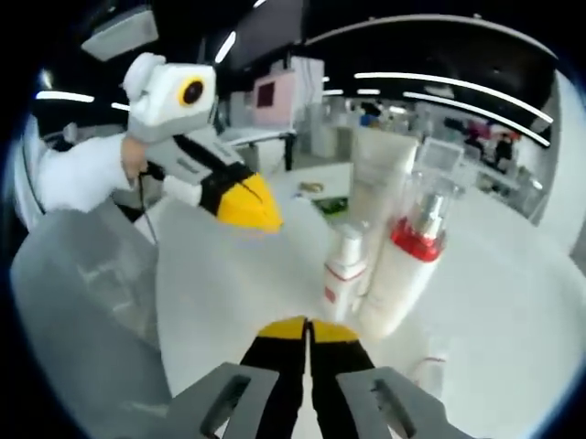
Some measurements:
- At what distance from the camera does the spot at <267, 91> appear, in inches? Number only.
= 26.3
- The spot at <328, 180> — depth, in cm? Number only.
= 56.9
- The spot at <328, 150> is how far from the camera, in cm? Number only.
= 353.0
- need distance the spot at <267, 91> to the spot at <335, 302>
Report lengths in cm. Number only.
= 84.4
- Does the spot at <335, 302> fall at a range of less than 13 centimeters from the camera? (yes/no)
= No.
